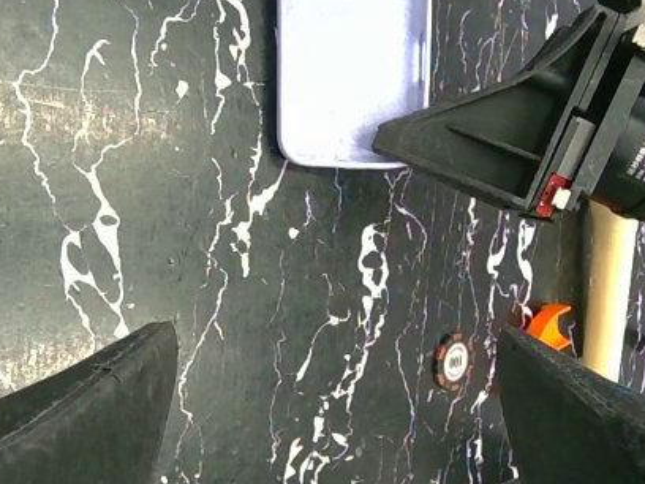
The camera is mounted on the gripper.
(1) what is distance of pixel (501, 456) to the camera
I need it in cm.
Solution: 48 centimeters
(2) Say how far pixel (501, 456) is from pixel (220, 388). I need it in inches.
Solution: 11 inches
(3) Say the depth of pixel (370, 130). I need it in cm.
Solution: 34 centimeters
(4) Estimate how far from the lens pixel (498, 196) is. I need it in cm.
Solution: 29 centimeters
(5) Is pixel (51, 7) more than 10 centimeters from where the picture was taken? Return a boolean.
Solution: true
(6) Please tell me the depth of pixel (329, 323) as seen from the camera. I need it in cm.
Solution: 34 centimeters
